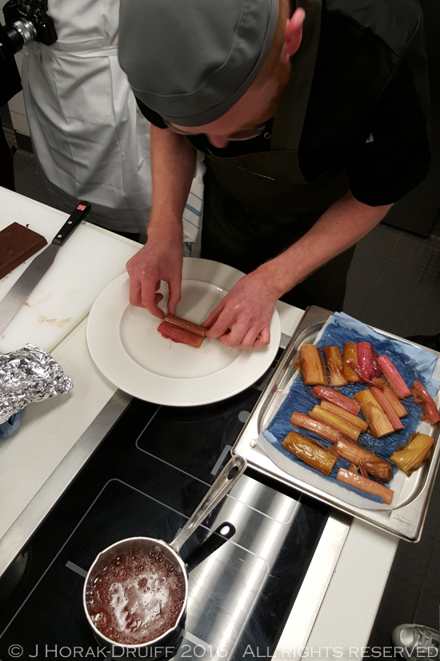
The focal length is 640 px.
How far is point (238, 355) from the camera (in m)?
0.999
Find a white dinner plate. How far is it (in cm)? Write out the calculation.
Pixel: (167, 358)
Endpoints: (87, 332), (274, 353)
Span in the image = sqrt((274 - 87)^2 + (353 - 332)^2) = 188 px
Real span ≈ 29.5 cm
Distance = focal length * real span / span in the image = 640 * 29.5 / 188 = 100.4 cm
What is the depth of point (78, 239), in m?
1.164
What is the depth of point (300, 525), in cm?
87.2
